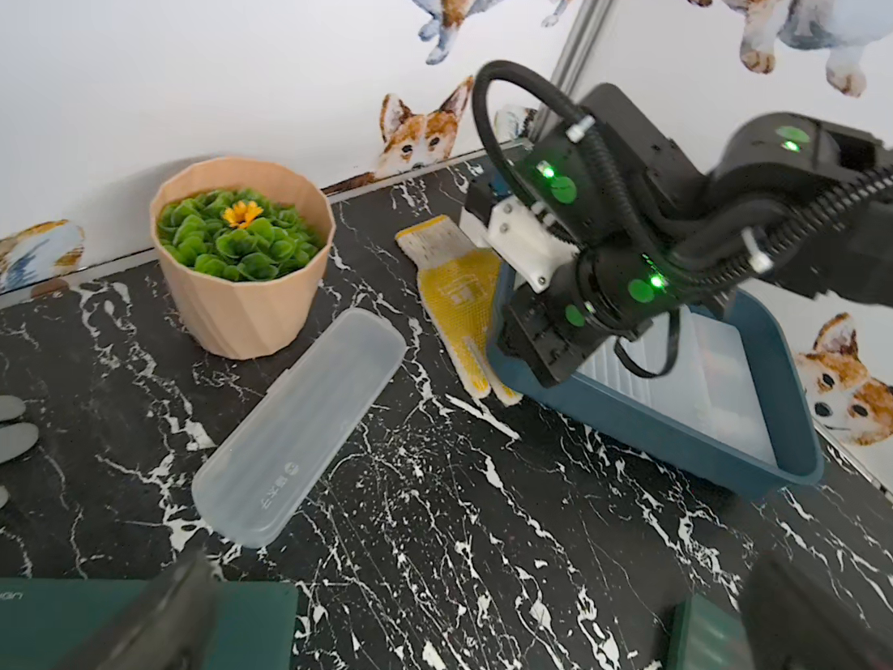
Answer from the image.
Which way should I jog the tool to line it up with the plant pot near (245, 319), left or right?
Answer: Left
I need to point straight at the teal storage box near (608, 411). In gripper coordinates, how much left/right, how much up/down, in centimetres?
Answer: Right by 11 centimetres, then down by 25 centimetres
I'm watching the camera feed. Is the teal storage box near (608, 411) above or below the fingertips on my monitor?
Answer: Above
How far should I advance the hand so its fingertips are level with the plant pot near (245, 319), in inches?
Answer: 12 inches
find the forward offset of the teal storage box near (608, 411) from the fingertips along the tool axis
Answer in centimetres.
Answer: 33 centimetres
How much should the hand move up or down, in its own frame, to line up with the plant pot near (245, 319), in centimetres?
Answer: Down by 14 centimetres
